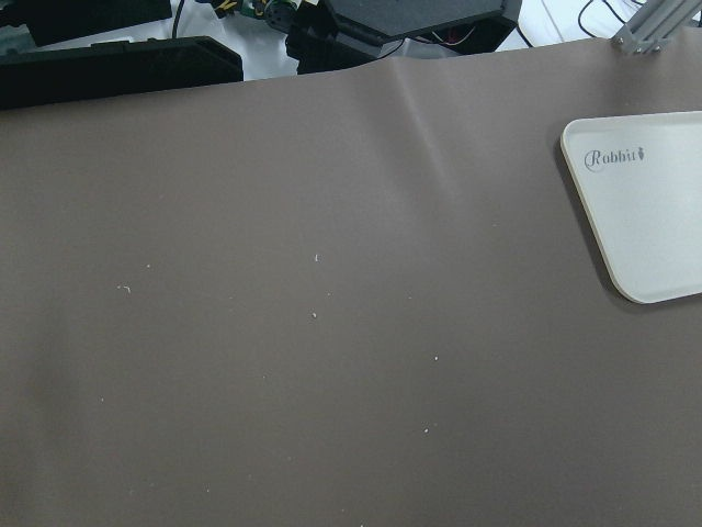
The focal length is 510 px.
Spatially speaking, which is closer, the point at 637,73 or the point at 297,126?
the point at 297,126

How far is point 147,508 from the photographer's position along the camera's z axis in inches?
14.99

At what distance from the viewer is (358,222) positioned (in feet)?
1.628

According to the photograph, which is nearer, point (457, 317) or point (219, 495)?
point (219, 495)

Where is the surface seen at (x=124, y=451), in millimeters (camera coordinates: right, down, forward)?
(-174, 142, 390)

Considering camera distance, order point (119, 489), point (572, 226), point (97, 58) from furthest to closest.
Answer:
1. point (572, 226)
2. point (97, 58)
3. point (119, 489)

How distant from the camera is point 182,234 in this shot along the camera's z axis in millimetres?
456

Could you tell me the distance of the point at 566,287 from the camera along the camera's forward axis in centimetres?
52.1

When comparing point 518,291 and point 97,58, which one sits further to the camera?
point 518,291

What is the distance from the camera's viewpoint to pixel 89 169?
1.501ft

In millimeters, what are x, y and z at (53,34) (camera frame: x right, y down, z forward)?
(-350, -272, 596)

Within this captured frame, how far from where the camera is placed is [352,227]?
1.616ft

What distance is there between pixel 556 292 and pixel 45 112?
51.9cm

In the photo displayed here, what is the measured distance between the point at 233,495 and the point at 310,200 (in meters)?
0.266

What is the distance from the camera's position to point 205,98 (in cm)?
50.6

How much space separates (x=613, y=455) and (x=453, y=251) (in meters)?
0.239

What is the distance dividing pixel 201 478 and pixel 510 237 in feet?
1.198

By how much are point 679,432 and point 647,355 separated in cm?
7.7

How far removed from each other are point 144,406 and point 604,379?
42.1cm

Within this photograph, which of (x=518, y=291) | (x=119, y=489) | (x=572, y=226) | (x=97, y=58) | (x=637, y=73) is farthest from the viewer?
(x=637, y=73)

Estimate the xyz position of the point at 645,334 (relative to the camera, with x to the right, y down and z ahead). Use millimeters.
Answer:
(301, 70, 523)

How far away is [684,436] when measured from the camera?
49.4cm

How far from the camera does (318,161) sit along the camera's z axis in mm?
509
